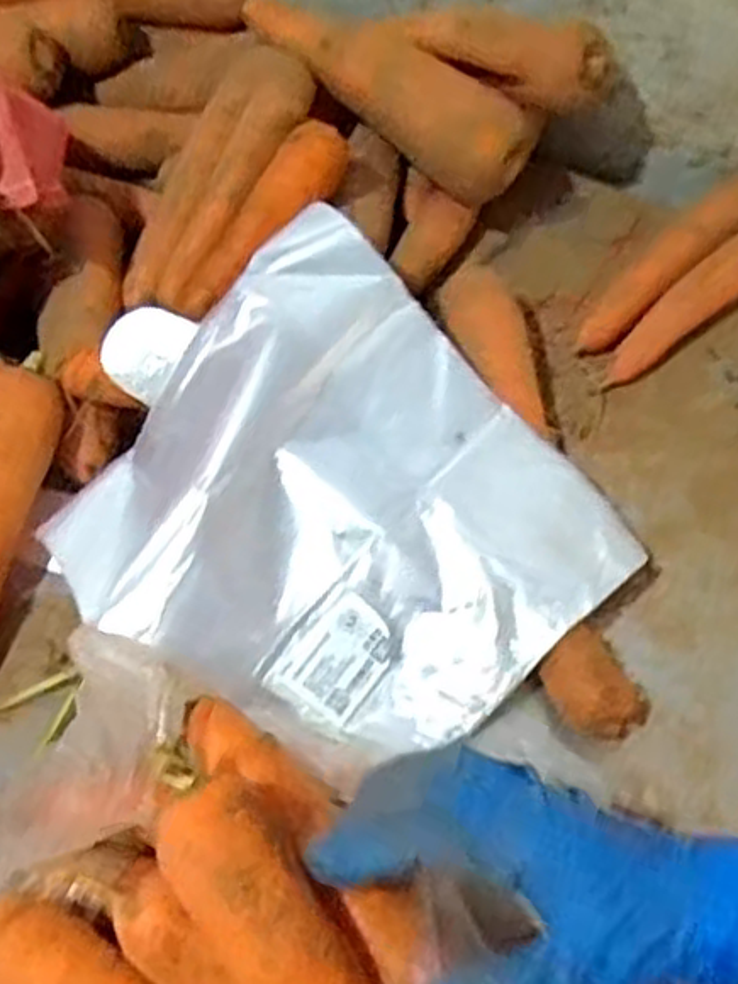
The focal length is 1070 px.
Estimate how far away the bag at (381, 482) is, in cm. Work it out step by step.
Edge pixels: (162, 370), (494, 710)
Actual size: about 25.7 cm
Apparent size = sqrt((494 - 162)^2 + (710 - 370)^2) = 475 px
Depth = focal length * actual size / apparent size = 1070 * 25.7 / 475 = 57.9 cm
